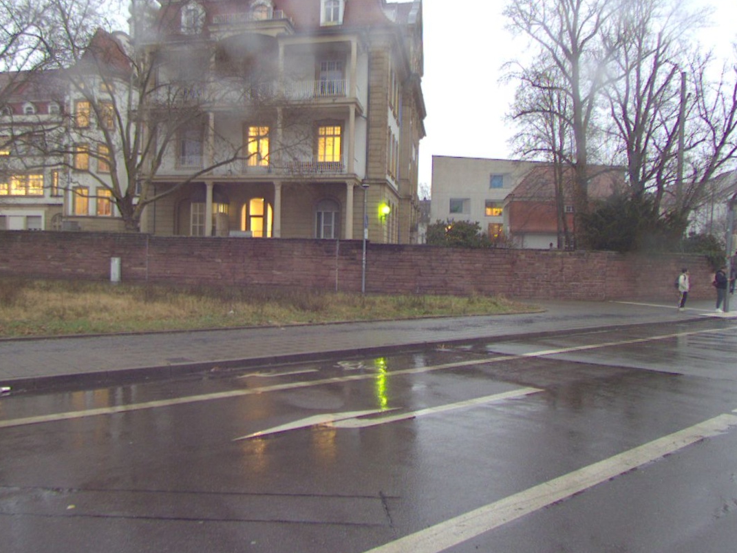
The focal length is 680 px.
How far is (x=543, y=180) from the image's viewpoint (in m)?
64.3

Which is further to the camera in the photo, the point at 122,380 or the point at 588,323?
the point at 588,323

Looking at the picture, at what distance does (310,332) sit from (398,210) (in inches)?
1568

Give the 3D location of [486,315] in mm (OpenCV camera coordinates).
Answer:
(3254, 1053, 20063)

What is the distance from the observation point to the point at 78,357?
367 inches

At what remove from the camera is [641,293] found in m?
35.5

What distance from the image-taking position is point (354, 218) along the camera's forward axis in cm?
4061

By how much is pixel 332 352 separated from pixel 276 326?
2.94 meters

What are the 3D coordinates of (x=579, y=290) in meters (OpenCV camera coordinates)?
(9.68, 0.63, 33.57)

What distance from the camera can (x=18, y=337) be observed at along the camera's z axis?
10.6 m

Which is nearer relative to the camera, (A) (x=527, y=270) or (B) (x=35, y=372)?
(B) (x=35, y=372)

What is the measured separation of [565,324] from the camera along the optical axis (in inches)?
749

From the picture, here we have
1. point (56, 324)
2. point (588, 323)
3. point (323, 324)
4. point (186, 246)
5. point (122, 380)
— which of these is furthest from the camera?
point (186, 246)

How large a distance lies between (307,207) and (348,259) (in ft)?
45.1

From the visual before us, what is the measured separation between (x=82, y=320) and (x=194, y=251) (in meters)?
19.5

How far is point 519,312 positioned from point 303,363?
39.1ft

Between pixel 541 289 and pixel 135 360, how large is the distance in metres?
25.7

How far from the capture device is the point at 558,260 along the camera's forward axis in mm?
33000

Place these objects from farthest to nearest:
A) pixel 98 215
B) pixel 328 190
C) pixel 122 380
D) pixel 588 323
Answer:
pixel 98 215 → pixel 328 190 → pixel 588 323 → pixel 122 380

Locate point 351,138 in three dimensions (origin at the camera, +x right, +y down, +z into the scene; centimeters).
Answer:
(-108, -780, 4039)

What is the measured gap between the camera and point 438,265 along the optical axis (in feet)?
103

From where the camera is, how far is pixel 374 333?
1453 centimetres

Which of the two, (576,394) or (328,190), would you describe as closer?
(576,394)
